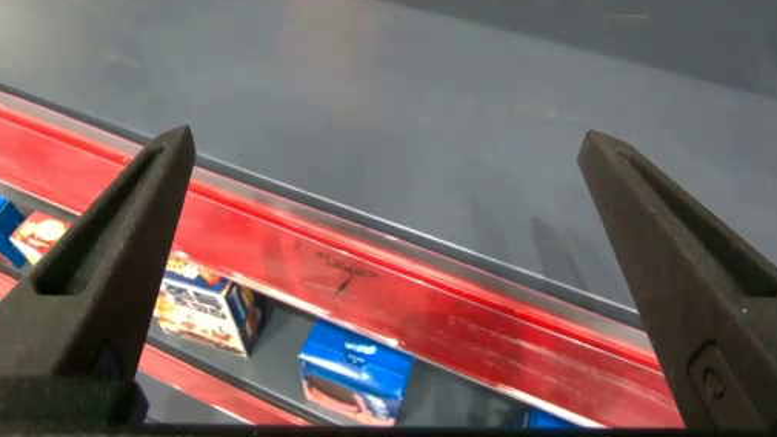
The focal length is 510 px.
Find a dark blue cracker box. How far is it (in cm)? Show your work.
Location: (354, 370)
Edge pixels: (300, 353), (404, 396)
Apparent span = sqrt((404 - 300)^2 + (396 - 353)^2) = 113 px
Real span ≈ 8.8 cm
Depth = focal length * real span / apparent span = 510 * 8.8 / 113 = 39.7 cm
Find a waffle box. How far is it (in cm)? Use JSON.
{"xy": [208, 311], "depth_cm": 44.1}
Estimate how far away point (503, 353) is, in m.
0.164
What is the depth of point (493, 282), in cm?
16.0
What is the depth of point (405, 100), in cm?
20.8
